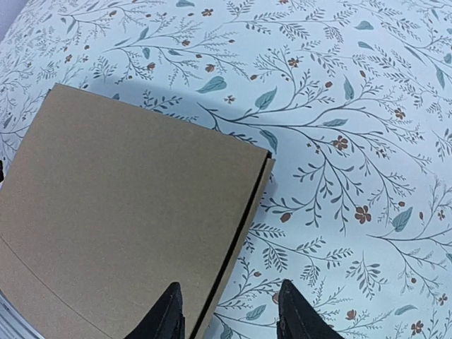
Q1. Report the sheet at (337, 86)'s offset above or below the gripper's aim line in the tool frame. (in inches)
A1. Up: 2.7 in.

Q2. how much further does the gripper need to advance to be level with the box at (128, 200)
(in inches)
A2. Around 3.5 in.

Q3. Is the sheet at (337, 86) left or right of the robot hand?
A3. Right.

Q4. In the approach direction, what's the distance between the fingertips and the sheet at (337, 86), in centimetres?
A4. Around 19.2 cm.

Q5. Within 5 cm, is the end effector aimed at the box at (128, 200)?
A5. Nope.

